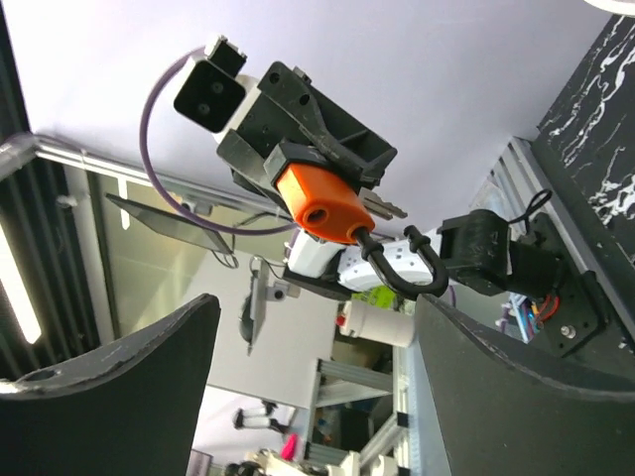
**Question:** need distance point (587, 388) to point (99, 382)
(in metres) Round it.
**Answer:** 0.08

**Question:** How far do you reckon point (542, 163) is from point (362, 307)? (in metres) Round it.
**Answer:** 0.47

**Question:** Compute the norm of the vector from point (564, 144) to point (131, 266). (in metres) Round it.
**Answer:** 3.42

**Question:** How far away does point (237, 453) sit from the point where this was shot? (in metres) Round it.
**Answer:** 2.91

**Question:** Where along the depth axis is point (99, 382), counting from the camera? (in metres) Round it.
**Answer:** 0.07

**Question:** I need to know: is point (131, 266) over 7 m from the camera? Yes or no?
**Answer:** no

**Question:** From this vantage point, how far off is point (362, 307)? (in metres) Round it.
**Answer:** 0.88

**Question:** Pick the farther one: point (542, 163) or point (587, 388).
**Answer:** point (542, 163)

